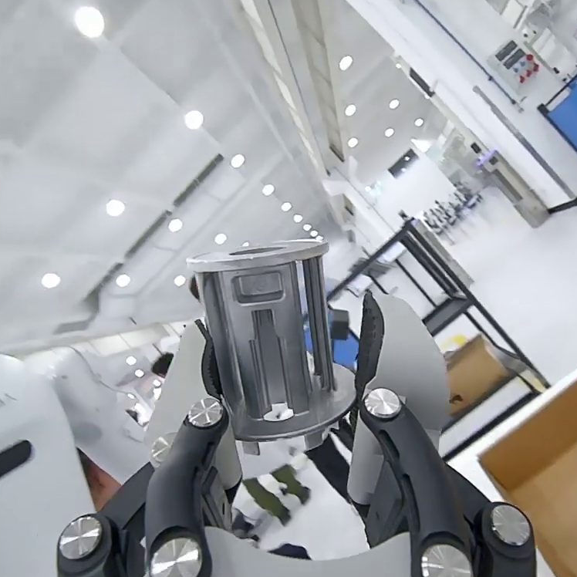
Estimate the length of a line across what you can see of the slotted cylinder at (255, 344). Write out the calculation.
Physical span ≈ 3.5 cm
Endpoints: (215, 352), (330, 332)
Apparent span = √((330 - 215)² + (352 - 332)²) = 117 px
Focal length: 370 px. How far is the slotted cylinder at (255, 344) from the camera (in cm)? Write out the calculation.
Depth = focal length · physical span / apparent span = 370 · 3.5 / 117 = 11.1 cm
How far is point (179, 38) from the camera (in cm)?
317.4
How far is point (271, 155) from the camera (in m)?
5.269
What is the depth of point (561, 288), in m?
2.494
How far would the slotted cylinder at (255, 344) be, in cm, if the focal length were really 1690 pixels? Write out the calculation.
Depth = focal length · physical span / apparent span = 1690 · 3.5 / 117 = 50.6 cm
